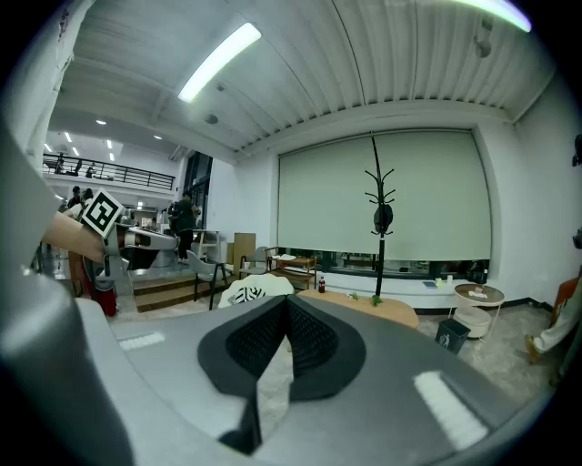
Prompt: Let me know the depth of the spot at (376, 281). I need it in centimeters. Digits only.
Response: 162

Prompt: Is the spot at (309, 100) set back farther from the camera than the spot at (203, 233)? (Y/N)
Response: N.

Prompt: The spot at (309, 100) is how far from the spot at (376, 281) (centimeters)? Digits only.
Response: 265

